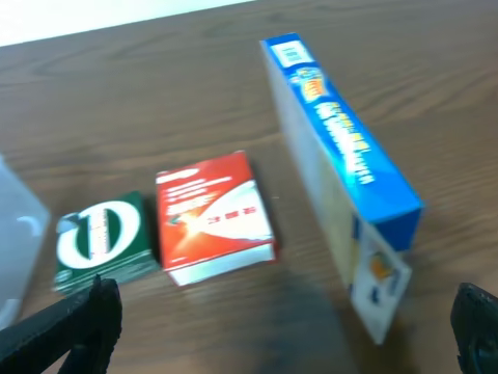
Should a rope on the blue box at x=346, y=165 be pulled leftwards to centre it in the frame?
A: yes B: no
A
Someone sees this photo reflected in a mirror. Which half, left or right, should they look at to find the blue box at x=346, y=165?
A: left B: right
A
